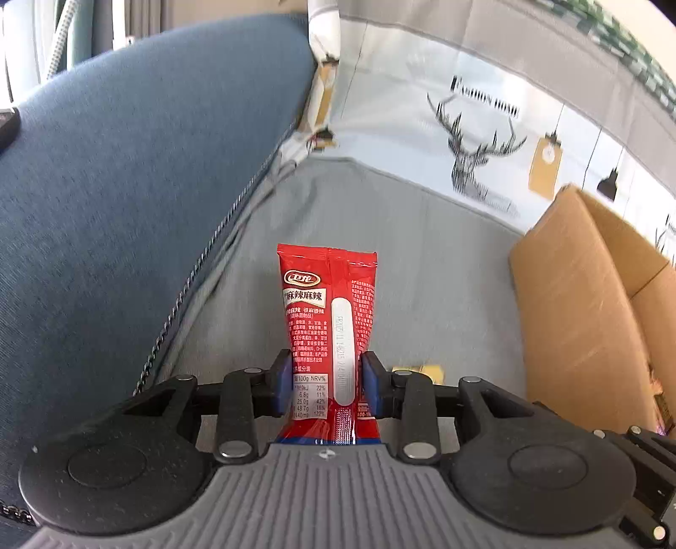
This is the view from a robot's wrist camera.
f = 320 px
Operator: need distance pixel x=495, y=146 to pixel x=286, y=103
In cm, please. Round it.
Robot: about 36 cm
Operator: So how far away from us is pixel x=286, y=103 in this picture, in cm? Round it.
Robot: about 31 cm
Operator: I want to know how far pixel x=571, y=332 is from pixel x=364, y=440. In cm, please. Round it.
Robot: about 21 cm
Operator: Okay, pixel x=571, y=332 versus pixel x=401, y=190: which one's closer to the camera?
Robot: pixel x=571, y=332
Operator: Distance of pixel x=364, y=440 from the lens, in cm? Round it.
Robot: about 13 cm
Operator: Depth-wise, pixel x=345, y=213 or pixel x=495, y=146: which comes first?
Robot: pixel x=345, y=213
